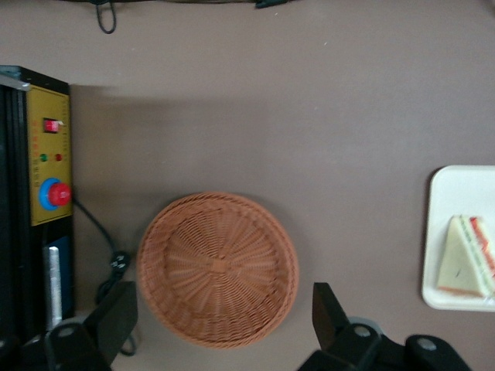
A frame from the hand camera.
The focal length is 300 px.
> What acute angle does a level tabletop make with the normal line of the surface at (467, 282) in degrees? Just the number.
1
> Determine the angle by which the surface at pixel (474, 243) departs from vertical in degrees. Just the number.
41
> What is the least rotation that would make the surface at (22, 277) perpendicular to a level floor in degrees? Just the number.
59
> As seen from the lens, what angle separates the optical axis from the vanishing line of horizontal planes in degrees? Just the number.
82
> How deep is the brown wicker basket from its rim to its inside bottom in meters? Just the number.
0.046
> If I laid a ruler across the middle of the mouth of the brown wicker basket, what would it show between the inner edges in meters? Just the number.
0.275
